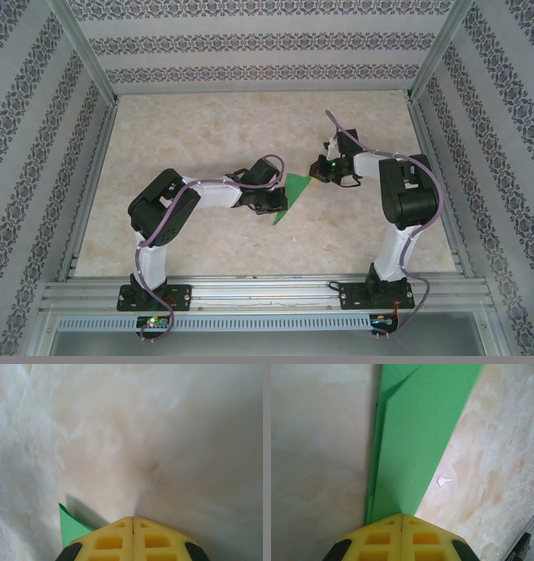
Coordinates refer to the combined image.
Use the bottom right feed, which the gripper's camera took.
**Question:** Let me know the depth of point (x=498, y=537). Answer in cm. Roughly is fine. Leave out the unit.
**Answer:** 23

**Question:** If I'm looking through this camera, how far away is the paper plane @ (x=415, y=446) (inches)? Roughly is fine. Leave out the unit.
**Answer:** 3

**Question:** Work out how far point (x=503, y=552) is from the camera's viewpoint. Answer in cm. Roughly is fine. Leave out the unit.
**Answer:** 27

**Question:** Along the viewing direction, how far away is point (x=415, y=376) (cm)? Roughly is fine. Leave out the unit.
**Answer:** 7

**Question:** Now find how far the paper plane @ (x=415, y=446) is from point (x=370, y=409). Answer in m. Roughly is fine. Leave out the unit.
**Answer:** 0.03

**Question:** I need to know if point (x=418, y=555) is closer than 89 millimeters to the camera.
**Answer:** yep

